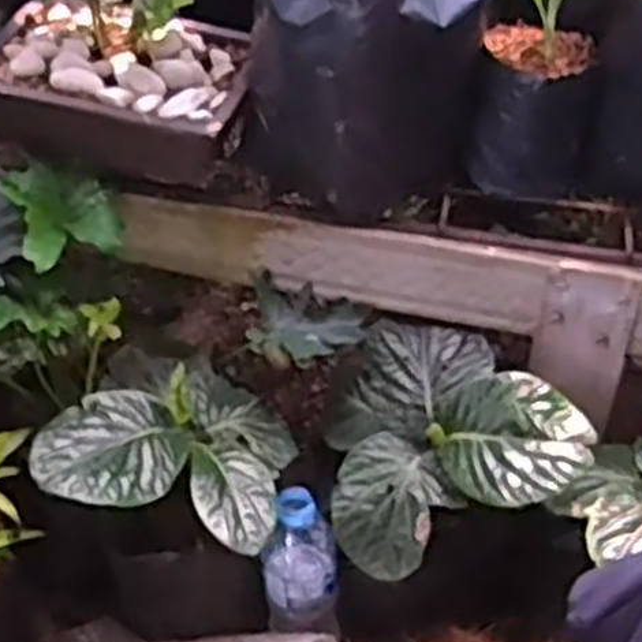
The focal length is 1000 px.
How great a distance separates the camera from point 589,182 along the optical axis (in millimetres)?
853

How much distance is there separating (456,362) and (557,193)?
0.17m

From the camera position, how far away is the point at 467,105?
0.83 metres

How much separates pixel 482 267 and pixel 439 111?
0.13 m

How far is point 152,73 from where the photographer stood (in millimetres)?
838

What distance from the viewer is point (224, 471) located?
32.76 inches

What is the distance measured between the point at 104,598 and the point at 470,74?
1.854ft

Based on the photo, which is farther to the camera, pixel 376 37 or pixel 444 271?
pixel 444 271

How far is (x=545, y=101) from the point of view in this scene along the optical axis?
825mm

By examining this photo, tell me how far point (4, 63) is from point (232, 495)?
1.356ft

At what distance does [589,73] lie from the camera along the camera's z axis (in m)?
0.81

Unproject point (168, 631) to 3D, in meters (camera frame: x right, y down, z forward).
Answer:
(-0.138, 0.280, 0.895)

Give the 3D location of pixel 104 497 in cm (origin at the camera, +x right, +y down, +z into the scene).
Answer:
(-16.9, 13.8, 77.4)

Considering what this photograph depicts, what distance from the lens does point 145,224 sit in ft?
2.87

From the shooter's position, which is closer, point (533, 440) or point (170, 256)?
point (533, 440)

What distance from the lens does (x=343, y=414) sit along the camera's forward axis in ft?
2.92

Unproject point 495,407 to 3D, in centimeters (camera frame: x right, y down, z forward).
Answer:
(14.1, 7.1, 83.0)

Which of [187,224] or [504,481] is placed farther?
[187,224]

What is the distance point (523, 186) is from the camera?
0.86 m

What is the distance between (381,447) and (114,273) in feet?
0.93
